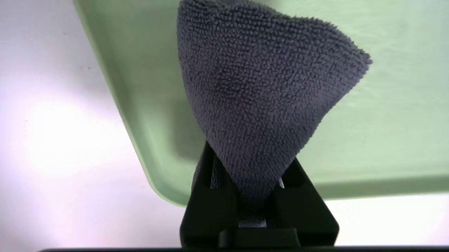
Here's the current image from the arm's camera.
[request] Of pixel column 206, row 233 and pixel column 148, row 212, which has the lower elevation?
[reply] pixel column 148, row 212
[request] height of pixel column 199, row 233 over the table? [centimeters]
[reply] 9.1 centimetres
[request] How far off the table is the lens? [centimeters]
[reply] 13.2 centimetres
